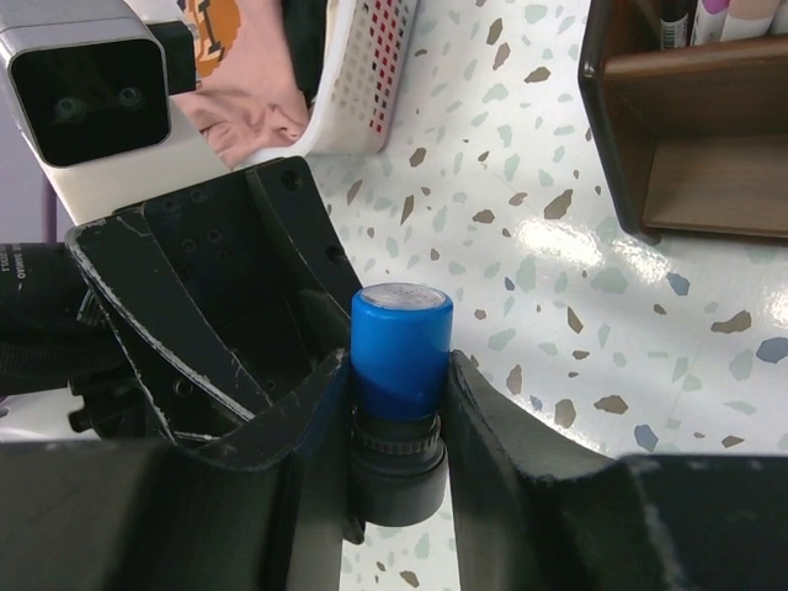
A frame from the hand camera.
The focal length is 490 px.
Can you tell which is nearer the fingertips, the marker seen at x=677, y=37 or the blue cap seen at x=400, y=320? The blue cap
